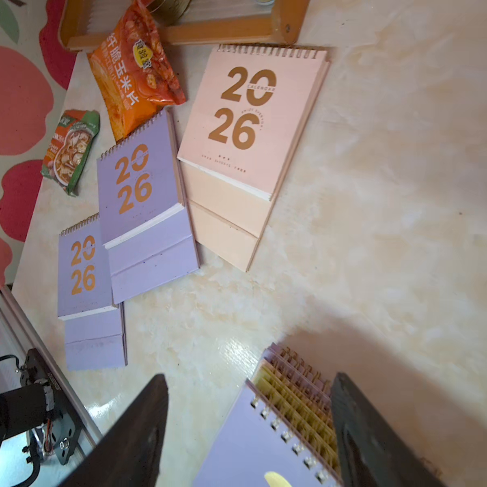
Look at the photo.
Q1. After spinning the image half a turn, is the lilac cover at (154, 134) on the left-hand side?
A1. no

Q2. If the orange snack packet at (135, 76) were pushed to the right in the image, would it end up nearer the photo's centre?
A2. yes

